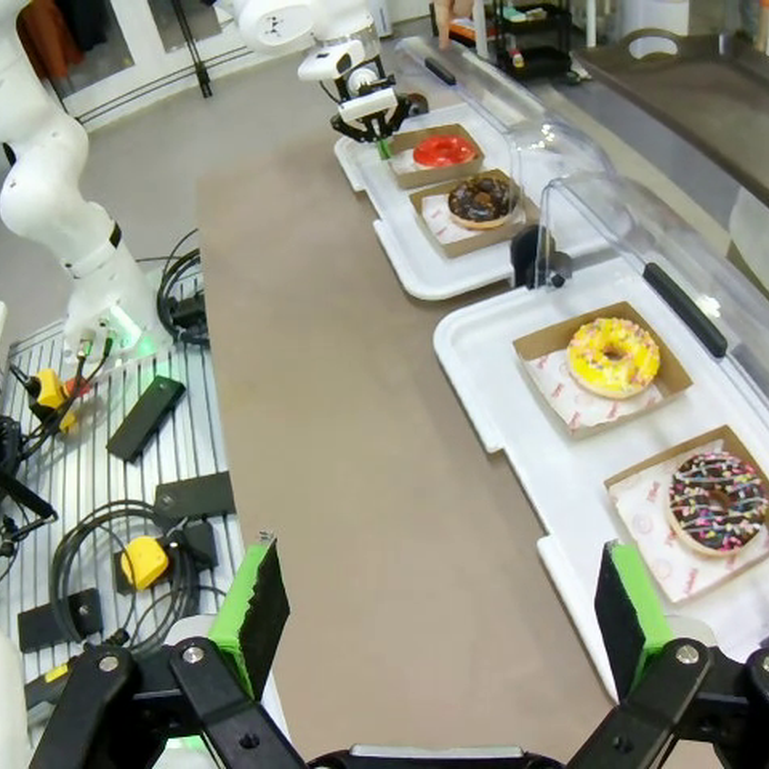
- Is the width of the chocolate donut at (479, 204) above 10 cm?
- no
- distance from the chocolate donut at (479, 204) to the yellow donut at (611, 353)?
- 30.2 cm
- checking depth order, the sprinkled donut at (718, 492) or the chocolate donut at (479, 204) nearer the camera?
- the sprinkled donut
